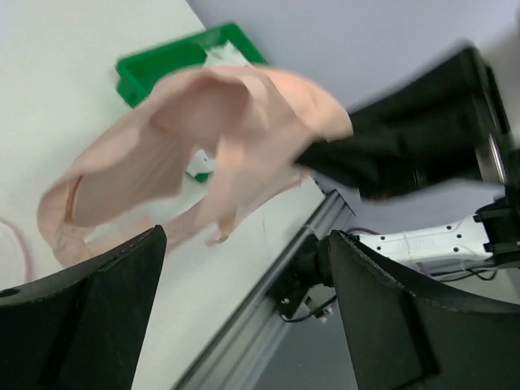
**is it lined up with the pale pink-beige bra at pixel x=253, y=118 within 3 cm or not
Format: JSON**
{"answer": true}

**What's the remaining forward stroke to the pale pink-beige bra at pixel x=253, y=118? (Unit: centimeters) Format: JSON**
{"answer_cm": 6.5}

